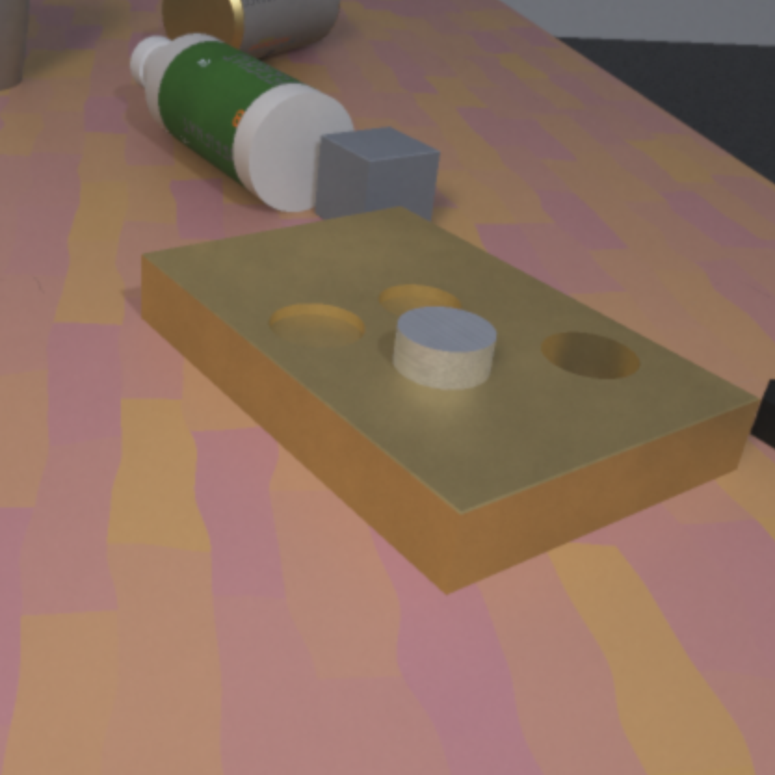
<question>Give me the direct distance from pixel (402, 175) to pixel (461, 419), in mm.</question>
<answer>188 mm</answer>
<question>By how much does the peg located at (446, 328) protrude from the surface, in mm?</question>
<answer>12 mm</answer>
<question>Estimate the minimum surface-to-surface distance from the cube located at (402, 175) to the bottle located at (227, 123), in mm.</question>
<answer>5 mm</answer>
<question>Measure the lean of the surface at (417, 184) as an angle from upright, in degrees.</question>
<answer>0°</answer>
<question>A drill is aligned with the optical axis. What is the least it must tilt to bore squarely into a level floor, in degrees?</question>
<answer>60°</answer>
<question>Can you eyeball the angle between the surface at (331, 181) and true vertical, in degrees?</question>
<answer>0°</answer>
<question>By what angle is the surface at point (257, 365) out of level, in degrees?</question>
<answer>90°</answer>
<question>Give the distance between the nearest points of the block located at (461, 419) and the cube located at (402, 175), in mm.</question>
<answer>22 mm</answer>
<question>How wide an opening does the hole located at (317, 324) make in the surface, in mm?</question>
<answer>30 mm</answer>
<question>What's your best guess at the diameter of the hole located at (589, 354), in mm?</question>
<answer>30 mm</answer>
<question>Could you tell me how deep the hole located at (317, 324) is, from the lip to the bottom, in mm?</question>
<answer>4 mm</answer>
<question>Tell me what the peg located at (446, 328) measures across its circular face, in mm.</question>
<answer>28 mm</answer>
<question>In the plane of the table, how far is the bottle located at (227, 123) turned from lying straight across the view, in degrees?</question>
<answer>56°</answer>
